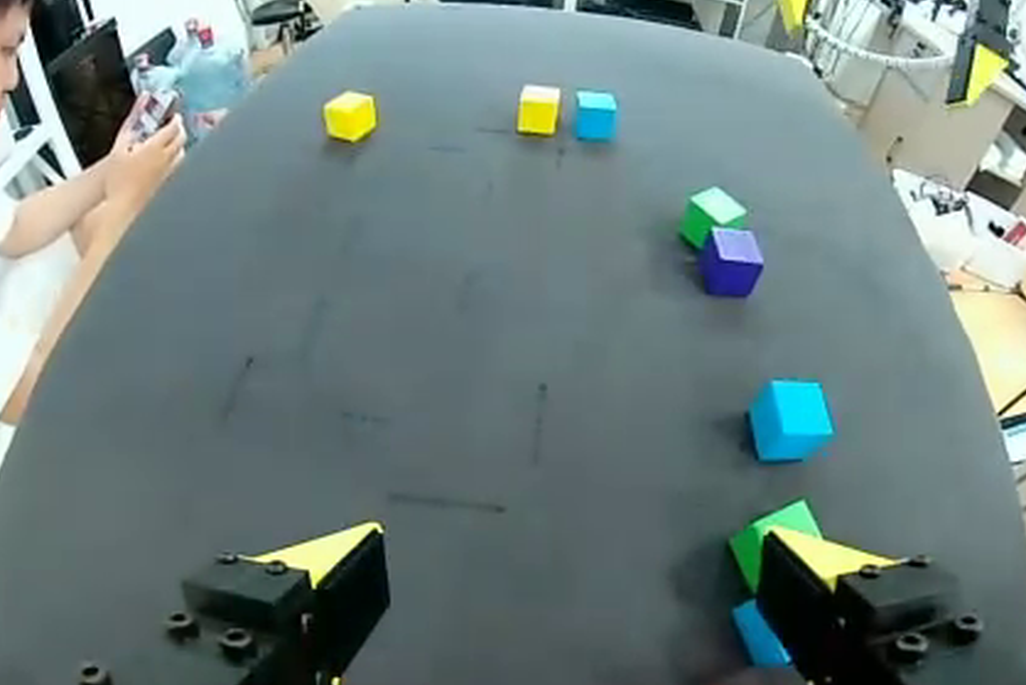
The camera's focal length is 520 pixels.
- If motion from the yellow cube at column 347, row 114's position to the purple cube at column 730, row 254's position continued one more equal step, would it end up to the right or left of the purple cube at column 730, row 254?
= right
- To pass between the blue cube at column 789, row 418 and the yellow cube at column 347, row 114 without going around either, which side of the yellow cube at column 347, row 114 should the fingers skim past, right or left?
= right
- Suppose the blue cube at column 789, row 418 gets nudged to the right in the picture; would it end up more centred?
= no
